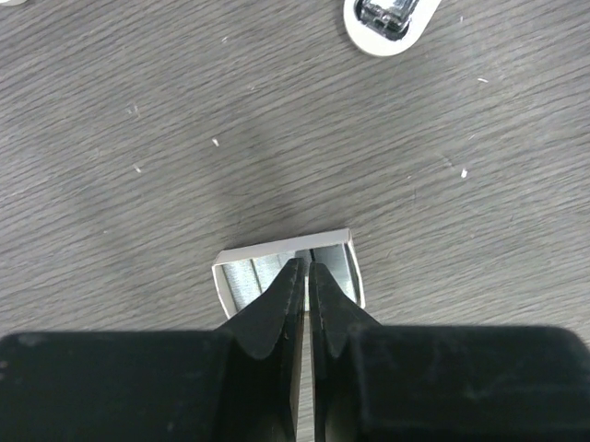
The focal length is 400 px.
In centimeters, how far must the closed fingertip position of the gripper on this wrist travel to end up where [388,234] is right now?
3.8

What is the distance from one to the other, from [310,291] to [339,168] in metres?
0.06

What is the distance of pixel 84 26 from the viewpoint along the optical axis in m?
0.15

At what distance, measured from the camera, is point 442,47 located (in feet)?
0.44

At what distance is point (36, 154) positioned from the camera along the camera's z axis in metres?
0.17

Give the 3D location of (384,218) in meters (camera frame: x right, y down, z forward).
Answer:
(0.036, -0.001, 0.156)

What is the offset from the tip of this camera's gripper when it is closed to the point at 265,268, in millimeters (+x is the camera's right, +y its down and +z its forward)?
(-15, 0, 11)

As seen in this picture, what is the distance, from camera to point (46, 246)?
0.585ft

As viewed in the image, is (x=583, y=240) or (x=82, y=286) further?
(x=82, y=286)

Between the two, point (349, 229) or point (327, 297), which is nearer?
point (327, 297)

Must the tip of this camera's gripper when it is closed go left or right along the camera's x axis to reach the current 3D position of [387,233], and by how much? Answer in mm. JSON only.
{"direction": "right", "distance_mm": 34}

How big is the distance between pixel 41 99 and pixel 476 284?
0.615 feet

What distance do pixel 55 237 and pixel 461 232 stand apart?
6.73 inches

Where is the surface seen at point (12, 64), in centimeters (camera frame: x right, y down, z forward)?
(-10.7, -5.9, 15.4)

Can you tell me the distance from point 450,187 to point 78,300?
170 millimetres

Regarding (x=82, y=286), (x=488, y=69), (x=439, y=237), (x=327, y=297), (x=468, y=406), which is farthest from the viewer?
(x=82, y=286)

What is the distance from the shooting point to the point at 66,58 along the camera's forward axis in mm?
151

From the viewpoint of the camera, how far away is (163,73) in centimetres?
14.8

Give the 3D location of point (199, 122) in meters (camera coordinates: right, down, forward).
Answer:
(-0.036, -0.038, 0.152)

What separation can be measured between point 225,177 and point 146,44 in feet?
0.18

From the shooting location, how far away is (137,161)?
0.526ft

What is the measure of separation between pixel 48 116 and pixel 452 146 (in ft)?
0.51

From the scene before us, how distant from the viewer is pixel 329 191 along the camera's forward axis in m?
0.15

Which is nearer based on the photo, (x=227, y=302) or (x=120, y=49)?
(x=120, y=49)

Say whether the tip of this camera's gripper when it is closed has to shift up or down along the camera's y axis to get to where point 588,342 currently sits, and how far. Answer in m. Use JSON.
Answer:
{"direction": "down", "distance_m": 0.033}

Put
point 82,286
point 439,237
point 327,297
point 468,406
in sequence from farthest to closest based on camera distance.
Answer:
point 82,286 > point 439,237 > point 327,297 > point 468,406

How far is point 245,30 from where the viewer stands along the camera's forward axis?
5.51 inches
